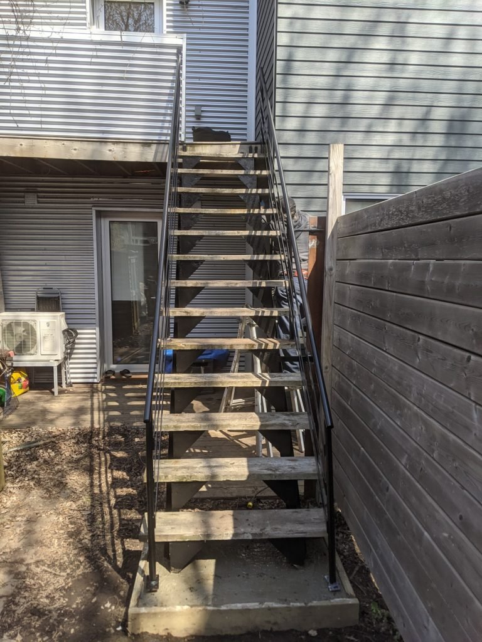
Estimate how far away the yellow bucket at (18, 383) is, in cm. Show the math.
Endpoints: (17, 369), (17, 397)
True size ~ 35.3 cm
Apparent size = 397 - 369 = 28 px
Focal length ~ 450 px
Depth = focal length * true size / apparent size = 450 * 35.3 / 28 = 567.3 cm
